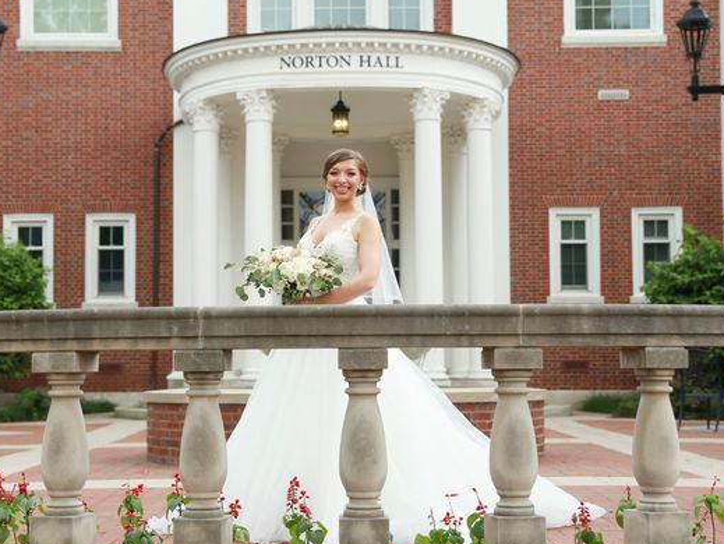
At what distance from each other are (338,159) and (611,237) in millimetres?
16932

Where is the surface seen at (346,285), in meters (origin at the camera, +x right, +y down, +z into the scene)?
(-0.09, 0.08, 7.34)

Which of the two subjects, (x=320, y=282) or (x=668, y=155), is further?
(x=668, y=155)

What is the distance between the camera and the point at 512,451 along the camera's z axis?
5.25m

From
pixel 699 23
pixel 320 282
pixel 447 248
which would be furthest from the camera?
pixel 447 248

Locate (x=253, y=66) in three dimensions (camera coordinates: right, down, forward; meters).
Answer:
(-1.66, -3.14, 18.65)

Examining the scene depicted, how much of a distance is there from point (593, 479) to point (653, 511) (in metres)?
6.05

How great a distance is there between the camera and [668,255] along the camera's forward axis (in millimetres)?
23749

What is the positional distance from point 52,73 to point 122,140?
6.26ft

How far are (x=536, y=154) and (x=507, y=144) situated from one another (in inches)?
23.8

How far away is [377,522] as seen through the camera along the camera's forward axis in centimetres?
518

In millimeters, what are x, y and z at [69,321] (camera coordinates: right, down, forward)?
(-1307, 221, 5435)

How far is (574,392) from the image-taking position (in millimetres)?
23278

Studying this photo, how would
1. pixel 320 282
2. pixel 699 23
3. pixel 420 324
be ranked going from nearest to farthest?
1. pixel 420 324
2. pixel 320 282
3. pixel 699 23

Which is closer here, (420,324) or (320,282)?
(420,324)

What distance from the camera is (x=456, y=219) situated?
22.2 meters

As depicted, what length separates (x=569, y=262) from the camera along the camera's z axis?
938 inches

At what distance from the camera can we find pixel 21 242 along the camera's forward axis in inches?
928

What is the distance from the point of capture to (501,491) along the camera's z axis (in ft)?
17.4

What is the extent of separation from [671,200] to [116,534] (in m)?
18.2

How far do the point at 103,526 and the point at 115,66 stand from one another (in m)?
17.1

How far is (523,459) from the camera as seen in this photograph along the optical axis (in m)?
5.26

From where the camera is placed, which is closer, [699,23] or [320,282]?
[320,282]
